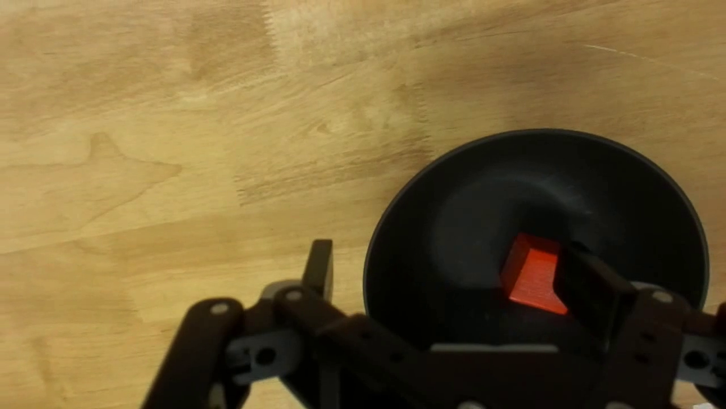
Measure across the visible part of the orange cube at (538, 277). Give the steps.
True span ~ 4.2 cm
Opposite edges: (531, 306), (549, 240)
Span in pixels = sqrt((549 - 531)**2 + (306 - 240)**2) = 68 px
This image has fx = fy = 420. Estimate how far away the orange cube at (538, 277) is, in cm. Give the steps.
Distance = focal length * true span / span in pixels = 420 * 4.2 / 68 = 25.9 cm
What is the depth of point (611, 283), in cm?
12.6
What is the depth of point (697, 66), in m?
0.23
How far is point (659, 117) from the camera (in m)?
0.24
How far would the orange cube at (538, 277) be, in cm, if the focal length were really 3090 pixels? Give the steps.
Distance = focal length * true span / span in pixels = 3090 * 4.2 / 68 = 190.9 cm
